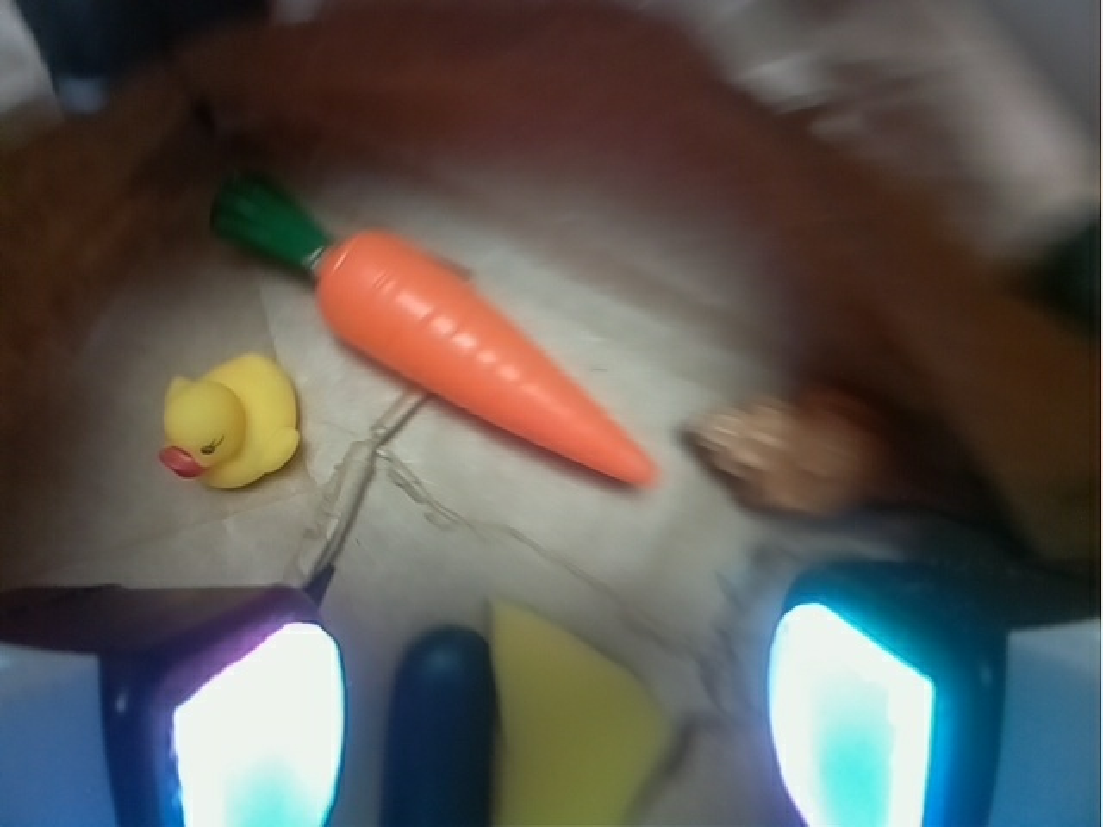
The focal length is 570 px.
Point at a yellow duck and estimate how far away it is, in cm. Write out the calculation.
Location: (231, 421)
Edges: (166, 446), (295, 403)
Size in pixels = √((295 − 166)² + (446 − 403)²) = 136 px
Real size ≈ 3.1 cm
Distance = focal length × real size / size in pixels = 570 × 3.1 / 136 = 13.0 cm
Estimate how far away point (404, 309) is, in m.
0.139
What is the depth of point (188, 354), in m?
0.155
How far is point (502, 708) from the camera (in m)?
0.131
